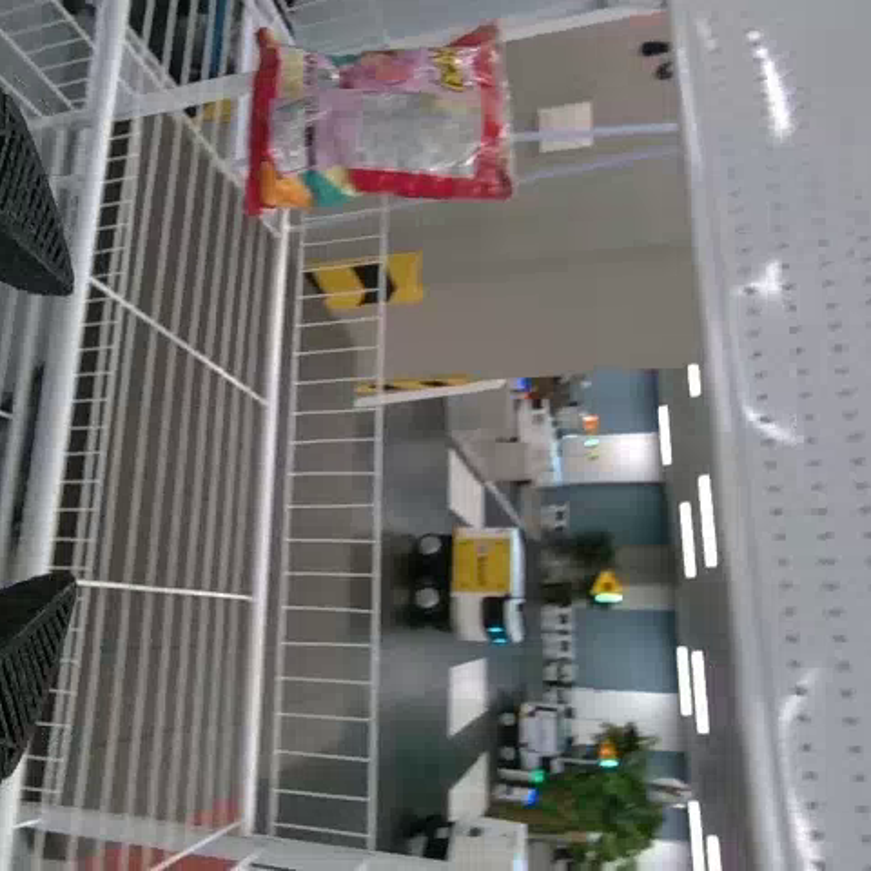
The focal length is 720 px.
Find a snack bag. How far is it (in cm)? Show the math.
Location: (411, 122)
Opposite edges: (252, 122), (506, 116)
Span in pixels = √((506 - 252)² + (122 - 116)²) = 254 px
True span ≈ 20.8 cm
Distance from the camera = focal length · true span / span in pixels = 720 · 20.8 / 254 = 59.0 cm
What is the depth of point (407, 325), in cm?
200.8
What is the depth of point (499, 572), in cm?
464.8
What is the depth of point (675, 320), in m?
1.89
